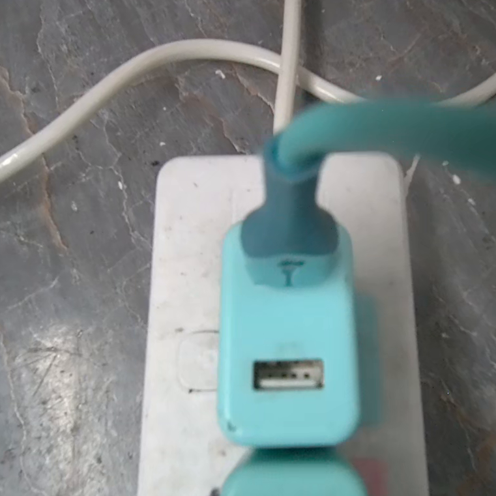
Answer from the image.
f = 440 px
1. To pick up the teal USB charger plug at (288,371), how wide is it across (mm)?
25
2. The teal USB charger plug at (288,371) — real length (mm)?
45
3. From the camera, how far is the teal USB charger plug at (288,371) (mm)?
80
